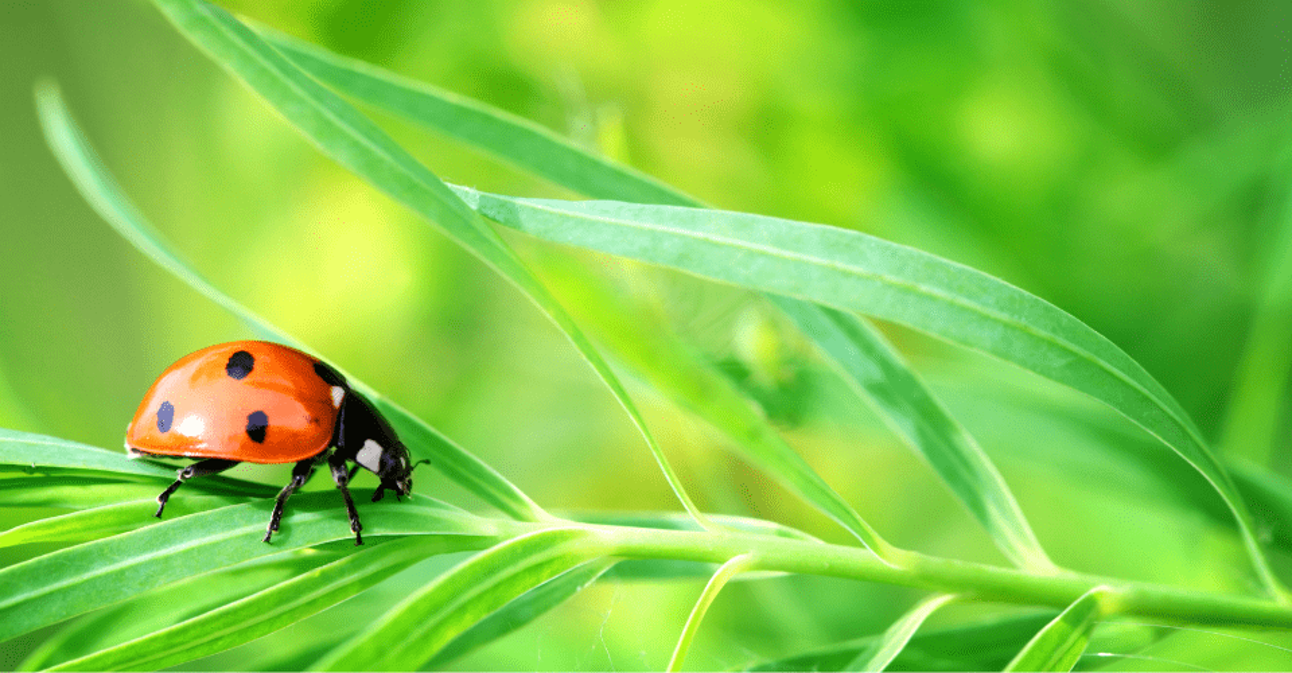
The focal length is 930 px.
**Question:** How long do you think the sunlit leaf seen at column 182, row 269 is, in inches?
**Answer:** 0.6 inches.

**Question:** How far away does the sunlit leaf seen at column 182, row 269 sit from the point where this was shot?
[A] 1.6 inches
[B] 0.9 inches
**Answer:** B

